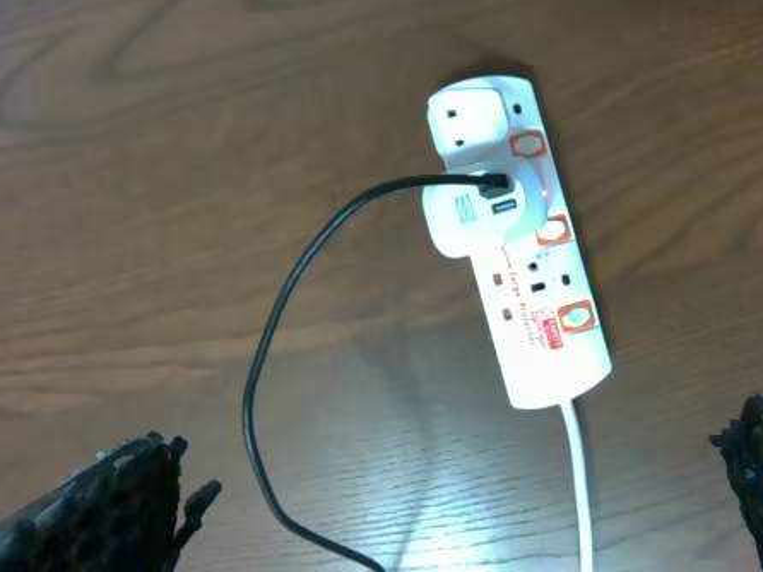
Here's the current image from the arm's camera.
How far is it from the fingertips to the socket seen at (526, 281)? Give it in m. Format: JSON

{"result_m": 0.251}

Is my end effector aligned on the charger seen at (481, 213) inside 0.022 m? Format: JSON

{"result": false}

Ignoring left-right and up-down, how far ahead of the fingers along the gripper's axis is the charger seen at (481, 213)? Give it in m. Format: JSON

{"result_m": 0.224}

